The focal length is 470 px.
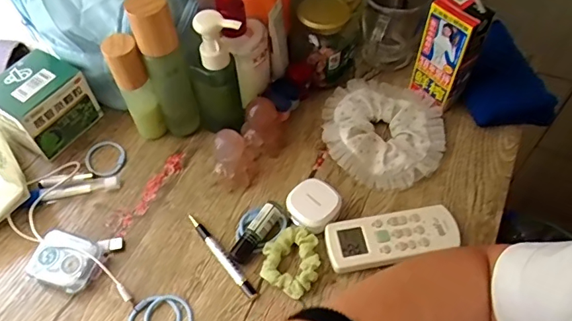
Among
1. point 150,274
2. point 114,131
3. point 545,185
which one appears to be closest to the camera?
point 150,274

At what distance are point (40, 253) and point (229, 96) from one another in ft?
0.810

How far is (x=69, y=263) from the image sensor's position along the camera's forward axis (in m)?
0.450

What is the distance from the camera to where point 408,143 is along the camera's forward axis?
528 mm

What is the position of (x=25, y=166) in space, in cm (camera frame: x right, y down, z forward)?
(-29.7, 0.7, 53.3)

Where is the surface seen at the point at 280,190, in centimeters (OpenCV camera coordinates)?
(-0.7, 3.3, 51.7)

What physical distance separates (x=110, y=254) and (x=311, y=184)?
0.710 feet

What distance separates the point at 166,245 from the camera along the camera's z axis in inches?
18.90

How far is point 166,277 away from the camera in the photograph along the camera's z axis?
1.497 ft

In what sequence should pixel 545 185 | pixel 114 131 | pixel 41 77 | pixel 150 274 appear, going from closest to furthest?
1. pixel 150 274
2. pixel 41 77
3. pixel 114 131
4. pixel 545 185

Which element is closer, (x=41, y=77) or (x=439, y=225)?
(x=439, y=225)

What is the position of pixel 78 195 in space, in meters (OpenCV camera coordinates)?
(-0.227, 0.039, 0.512)

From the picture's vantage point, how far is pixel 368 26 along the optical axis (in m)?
0.589

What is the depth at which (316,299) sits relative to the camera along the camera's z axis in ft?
1.454

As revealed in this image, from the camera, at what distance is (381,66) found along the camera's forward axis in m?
0.613

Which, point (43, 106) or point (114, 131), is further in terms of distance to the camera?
point (114, 131)

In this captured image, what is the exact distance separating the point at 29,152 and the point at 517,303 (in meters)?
0.526

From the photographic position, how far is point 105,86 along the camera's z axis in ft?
1.800

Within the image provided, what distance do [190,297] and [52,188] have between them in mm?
204

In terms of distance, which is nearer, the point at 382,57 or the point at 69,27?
the point at 69,27

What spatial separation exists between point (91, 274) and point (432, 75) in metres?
0.429

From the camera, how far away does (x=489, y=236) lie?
0.478 metres

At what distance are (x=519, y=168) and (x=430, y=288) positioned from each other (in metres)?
0.922
